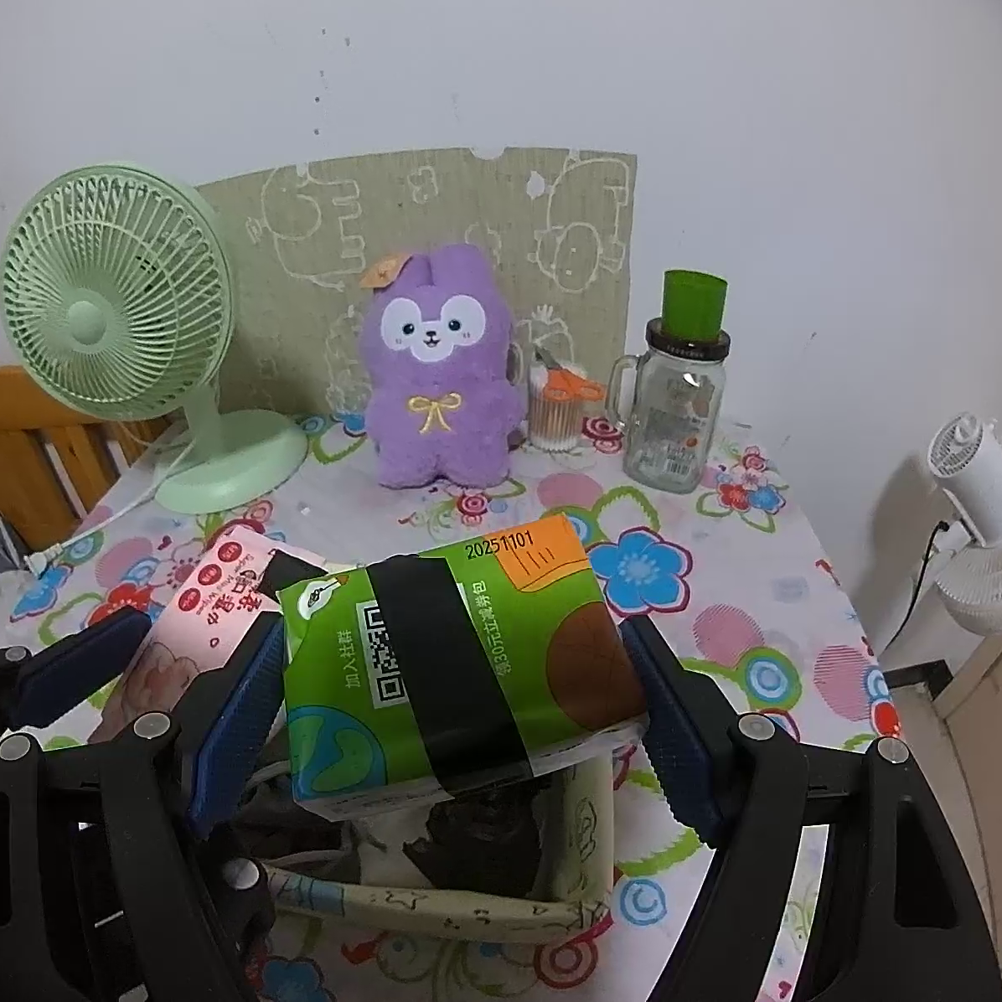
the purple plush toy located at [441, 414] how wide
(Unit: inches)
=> 4.7 inches.
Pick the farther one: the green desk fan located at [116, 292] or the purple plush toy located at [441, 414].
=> The purple plush toy.
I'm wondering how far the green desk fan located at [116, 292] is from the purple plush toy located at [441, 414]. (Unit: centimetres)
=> 27.6 centimetres.
